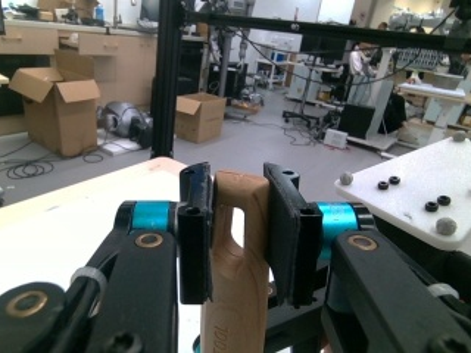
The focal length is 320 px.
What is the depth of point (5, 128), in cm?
238.2
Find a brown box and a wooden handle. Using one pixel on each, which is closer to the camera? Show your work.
Brown box: at (59, 91), depth: about 194.0 cm
Wooden handle: at (234, 312), depth: about 10.0 cm
Compare the depths: 10.0 < 194.0
Closer to the camera: wooden handle
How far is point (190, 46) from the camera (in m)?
3.534
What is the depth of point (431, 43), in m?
0.825
